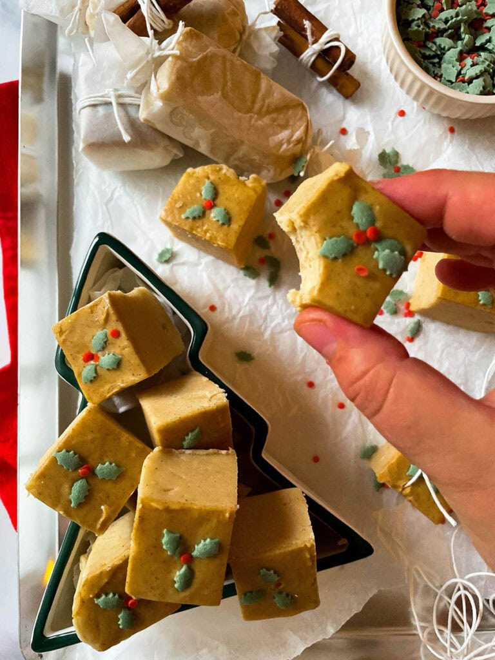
The physical width of the fudge square seen at x=347, y=243 comes out to 0.038 metres.
Measured along its longest side, the wrapped fudge package seen at x=234, y=111 is about 0.064 metres.
The real-world width of the wrapped fudge package seen at x=234, y=111 is close to 0.038 metres.
Physically, the stack of fudge squares is about 0.123 metres in length.
